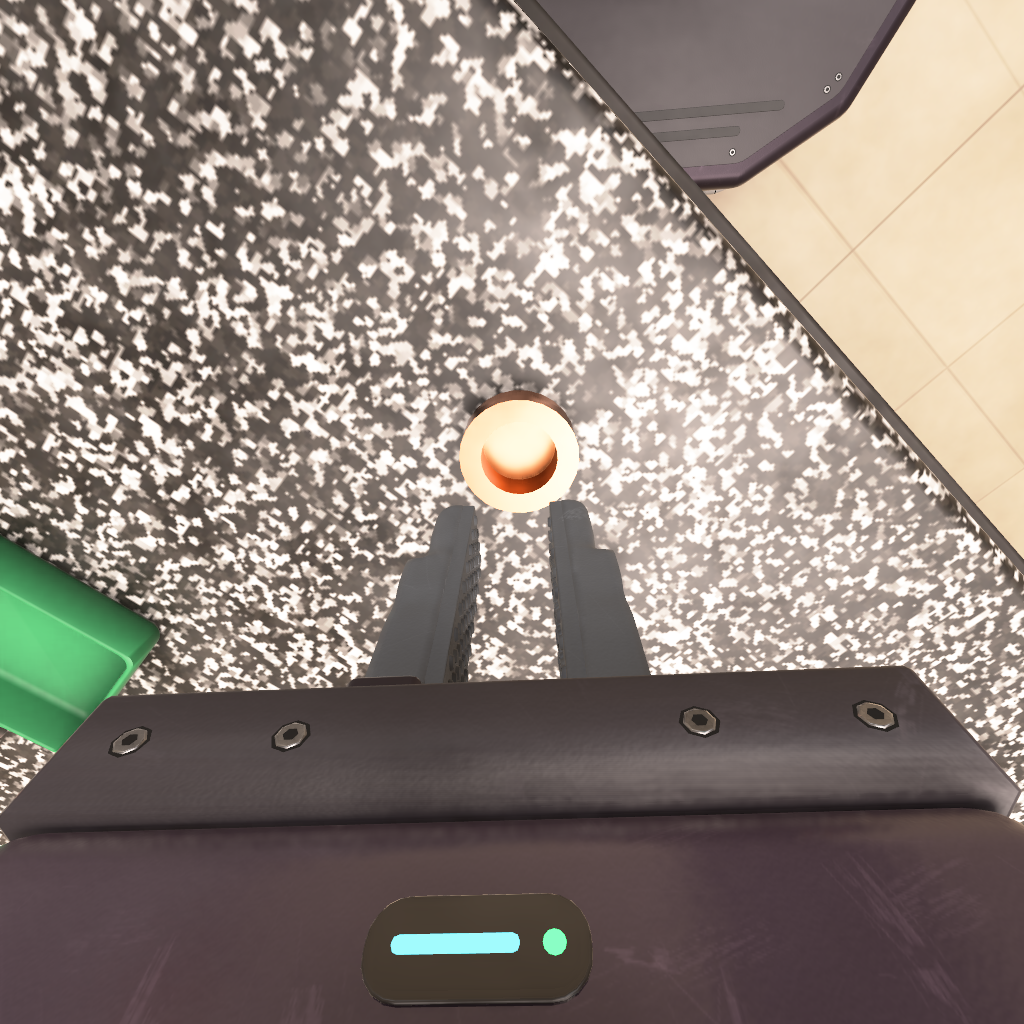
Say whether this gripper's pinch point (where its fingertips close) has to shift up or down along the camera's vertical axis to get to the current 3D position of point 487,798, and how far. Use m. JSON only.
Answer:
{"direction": "down", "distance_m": 0.025}

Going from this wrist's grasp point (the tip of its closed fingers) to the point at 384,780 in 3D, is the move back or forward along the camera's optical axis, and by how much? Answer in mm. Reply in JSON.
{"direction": "back", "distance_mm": 101}

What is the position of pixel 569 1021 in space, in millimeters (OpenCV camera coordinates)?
(4, 38, 42)

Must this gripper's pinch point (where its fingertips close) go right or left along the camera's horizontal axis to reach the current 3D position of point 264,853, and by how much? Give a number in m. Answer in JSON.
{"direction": "left", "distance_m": 0.025}

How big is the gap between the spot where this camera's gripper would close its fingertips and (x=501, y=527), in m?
0.13

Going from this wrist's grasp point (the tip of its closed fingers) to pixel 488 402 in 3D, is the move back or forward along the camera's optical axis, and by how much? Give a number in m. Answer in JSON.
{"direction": "forward", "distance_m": 0.096}

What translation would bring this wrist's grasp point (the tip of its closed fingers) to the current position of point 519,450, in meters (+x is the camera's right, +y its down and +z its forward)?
(0.003, -0.037, 0.114)

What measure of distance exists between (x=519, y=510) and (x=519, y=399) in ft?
0.18

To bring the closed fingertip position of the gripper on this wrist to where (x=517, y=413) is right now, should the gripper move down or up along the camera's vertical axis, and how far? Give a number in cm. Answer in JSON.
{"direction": "up", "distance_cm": 5.0}

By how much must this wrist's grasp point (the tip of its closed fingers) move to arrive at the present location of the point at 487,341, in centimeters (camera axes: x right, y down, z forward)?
(-1.2, -8.4, 9.1)

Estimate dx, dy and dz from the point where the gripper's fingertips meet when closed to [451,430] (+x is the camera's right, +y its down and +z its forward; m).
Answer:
(-0.030, -0.046, 0.110)

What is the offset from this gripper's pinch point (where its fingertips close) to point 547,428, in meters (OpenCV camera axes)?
(0.016, -0.044, 0.090)

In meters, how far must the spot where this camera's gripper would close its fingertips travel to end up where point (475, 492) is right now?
0.11

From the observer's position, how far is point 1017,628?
32.1 cm

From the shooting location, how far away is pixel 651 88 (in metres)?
0.65

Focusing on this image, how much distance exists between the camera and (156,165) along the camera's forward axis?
0.743 ft

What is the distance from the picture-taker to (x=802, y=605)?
31.6 centimetres

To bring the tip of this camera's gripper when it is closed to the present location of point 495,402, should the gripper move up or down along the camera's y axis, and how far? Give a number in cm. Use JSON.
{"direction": "up", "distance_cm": 5.6}

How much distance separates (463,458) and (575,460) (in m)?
0.05

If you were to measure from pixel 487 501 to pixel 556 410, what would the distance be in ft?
0.18
